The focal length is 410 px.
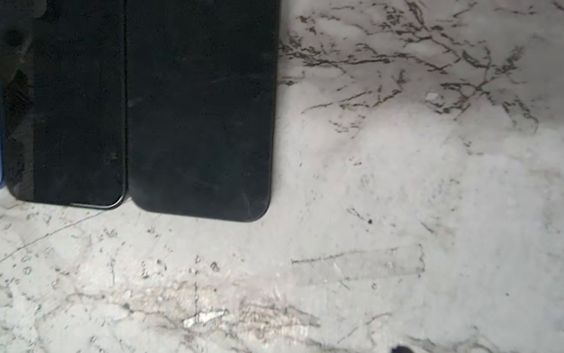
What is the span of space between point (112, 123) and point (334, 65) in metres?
0.11

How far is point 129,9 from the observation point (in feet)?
0.59

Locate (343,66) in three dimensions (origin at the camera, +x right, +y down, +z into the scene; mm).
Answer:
(25, -46, 185)

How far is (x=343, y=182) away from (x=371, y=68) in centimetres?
4.9

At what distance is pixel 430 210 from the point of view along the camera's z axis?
193 mm

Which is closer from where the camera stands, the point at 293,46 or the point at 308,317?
the point at 293,46

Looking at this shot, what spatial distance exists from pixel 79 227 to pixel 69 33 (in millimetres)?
94

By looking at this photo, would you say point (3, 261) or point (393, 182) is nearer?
point (393, 182)

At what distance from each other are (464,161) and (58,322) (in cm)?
21.9

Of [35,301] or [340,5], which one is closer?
[340,5]

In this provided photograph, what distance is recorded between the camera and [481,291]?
198mm

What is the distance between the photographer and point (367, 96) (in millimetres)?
187

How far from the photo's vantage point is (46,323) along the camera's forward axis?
218 millimetres

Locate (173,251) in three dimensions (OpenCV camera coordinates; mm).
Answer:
(-57, 35, 206)

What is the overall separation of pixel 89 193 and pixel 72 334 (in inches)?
3.17

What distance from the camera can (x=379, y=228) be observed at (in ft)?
0.64

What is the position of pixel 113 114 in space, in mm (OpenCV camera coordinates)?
(-83, -29, 188)

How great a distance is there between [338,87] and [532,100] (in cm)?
7.5

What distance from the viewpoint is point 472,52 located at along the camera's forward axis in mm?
181

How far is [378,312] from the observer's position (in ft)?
0.67

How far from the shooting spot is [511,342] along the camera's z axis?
20.1cm
